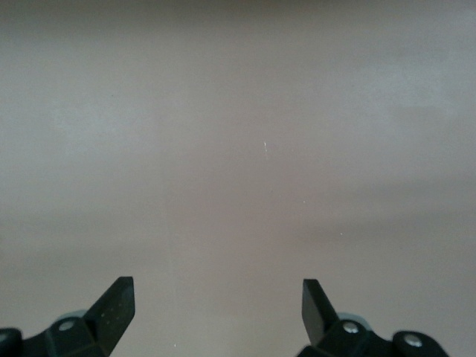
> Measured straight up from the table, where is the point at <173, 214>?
About 0 mm.
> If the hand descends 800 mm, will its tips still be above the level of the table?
No.
